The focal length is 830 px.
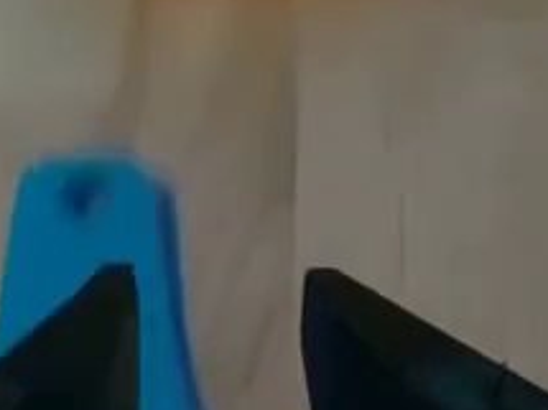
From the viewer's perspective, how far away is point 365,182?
0.23 metres

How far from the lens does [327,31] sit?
24.7 centimetres

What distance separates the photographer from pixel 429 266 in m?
0.23

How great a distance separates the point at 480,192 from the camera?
0.24 m

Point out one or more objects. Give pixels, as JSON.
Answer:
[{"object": "light blue handle", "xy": [80, 255]}]

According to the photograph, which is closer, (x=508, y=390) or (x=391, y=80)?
(x=508, y=390)

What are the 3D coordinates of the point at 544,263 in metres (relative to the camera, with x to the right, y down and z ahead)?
(0.072, 0.016, 0.236)

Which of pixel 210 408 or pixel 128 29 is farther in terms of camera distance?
pixel 128 29

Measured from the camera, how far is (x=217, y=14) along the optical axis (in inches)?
9.58

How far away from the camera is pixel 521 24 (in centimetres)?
25.8

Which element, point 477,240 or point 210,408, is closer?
point 210,408

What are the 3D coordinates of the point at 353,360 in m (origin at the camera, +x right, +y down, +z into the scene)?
(0.008, 0.016, 0.090)

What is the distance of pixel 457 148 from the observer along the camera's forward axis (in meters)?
0.24

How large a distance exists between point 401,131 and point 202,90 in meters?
0.06

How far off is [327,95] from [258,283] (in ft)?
0.19

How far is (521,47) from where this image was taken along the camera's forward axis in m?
0.26

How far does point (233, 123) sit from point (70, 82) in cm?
4.8

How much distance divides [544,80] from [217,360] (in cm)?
12.7
